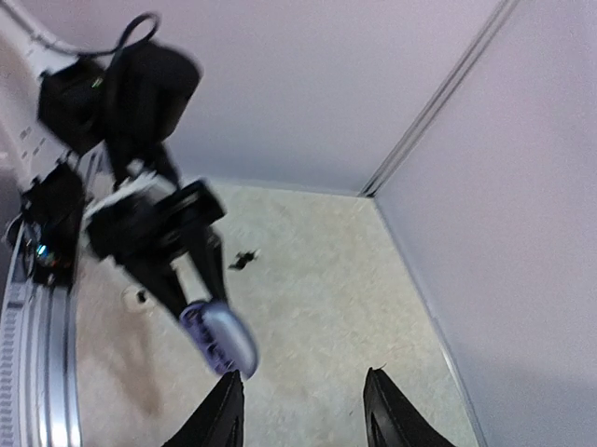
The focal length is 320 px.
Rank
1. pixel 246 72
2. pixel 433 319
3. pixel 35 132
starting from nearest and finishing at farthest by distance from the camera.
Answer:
pixel 35 132 → pixel 246 72 → pixel 433 319

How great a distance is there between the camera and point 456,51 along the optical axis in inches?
23.89

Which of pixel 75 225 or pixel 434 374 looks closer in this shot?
pixel 75 225

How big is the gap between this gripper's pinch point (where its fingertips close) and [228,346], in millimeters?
112

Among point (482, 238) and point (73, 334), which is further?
point (482, 238)

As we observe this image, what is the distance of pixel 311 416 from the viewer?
435 mm

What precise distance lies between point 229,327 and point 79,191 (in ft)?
1.141

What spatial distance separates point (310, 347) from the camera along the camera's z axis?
518mm

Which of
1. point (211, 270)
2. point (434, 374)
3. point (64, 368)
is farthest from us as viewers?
point (434, 374)

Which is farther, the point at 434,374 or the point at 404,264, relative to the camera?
the point at 404,264

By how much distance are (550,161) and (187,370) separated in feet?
2.379

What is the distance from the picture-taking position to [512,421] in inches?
18.62

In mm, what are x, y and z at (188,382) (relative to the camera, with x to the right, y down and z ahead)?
(-159, 230, 399)

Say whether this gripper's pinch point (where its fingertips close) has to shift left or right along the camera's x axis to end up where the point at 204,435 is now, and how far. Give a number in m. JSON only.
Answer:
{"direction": "left", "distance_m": 0.023}

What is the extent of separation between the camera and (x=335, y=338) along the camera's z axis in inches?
21.58

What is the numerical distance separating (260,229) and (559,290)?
23.81 inches

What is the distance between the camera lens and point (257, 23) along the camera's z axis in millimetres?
471

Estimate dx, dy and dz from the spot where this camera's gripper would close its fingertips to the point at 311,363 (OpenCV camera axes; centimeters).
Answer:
(1.8, 18.4, 40.5)

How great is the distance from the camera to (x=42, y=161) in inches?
12.62

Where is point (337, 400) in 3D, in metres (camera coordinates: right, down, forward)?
(0.062, 0.296, 0.469)

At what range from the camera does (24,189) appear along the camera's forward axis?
1.027ft

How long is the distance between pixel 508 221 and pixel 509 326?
8.52 inches

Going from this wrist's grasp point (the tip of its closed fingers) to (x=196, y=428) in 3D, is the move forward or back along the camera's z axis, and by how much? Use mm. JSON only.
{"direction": "back", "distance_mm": 33}

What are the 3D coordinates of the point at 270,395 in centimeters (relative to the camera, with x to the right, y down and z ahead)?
(-4.4, 26.4, 43.6)

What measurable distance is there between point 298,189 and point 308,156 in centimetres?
10.4

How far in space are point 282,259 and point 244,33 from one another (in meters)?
0.428

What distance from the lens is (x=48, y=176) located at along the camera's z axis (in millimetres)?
331
